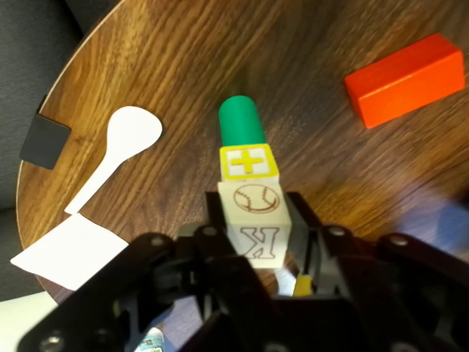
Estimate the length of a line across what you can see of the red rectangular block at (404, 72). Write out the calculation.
Physical size: about 3.9 cm
Edges: (396, 51), (419, 107)
Size in the image = sqrt((419 - 396)^2 + (107 - 51)^2) = 61 px
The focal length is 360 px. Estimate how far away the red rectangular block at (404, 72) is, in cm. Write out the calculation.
Depth = focal length * physical size / size in the image = 360 * 3.9 / 61 = 23.0 cm
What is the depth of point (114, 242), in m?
0.377
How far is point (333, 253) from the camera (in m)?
0.111
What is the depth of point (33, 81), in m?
0.935
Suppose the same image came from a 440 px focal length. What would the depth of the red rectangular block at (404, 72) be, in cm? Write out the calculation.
Depth = focal length * physical size / size in the image = 440 * 3.9 / 61 = 28.1 cm
